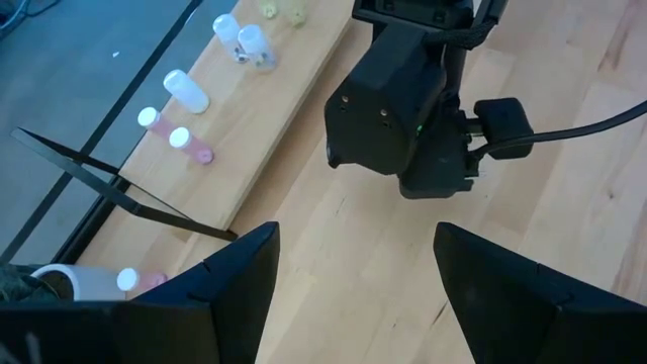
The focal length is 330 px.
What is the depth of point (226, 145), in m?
0.450
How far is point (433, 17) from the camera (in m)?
0.190
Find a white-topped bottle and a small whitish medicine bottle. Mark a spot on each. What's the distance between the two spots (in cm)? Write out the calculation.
White-topped bottle: at (183, 141), depth ≈ 39.0 cm
Small whitish medicine bottle: at (183, 87), depth ≈ 43.2 cm
Difference in the image plane ≈ 7.9 cm
Depth difference = 43.2 − 39.0 = 4.2 cm
Straight-line distance = √(difference in the image plane² + depth difference²) = √(7.9² + 4.2²) = 8.9 cm
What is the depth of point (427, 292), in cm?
37.8
